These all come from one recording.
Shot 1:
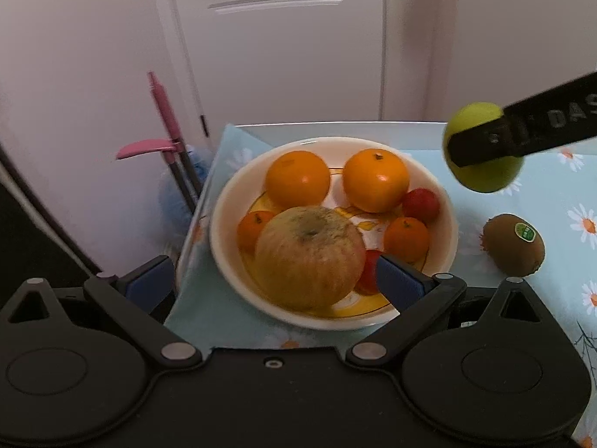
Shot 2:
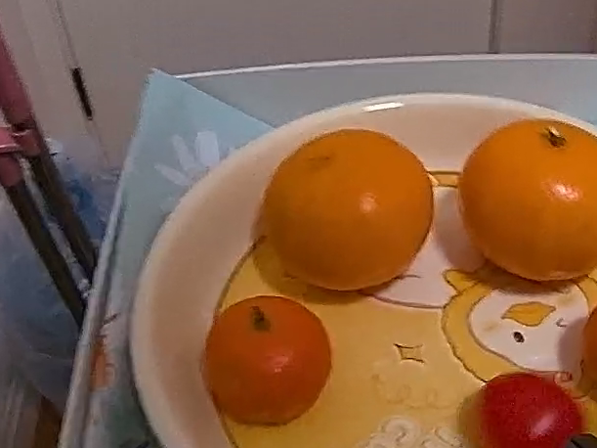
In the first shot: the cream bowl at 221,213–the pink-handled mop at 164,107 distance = 10.2 inches
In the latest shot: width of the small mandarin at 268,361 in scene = 1.5 inches
